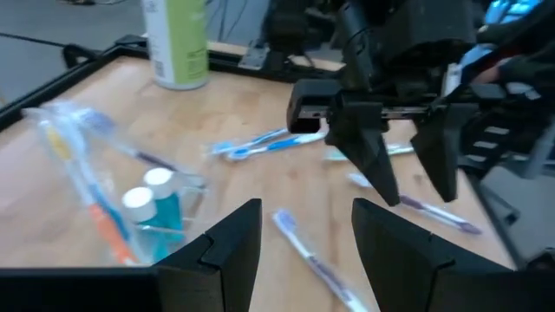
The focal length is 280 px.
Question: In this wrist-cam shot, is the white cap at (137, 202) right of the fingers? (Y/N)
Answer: N.

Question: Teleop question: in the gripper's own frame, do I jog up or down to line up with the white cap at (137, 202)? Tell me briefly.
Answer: Move down.

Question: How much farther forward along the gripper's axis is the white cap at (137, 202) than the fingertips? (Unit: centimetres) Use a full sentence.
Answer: The white cap at (137, 202) lies ahead of the gripper tips, along the gripper axis, by 10.8 centimetres.

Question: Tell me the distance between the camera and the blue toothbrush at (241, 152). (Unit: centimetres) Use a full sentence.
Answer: The blue toothbrush at (241, 152) has a depth from the camera of 42.9 centimetres.

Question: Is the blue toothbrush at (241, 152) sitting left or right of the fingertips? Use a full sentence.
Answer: The side of the gripper that the blue toothbrush at (241, 152) is on is the left.

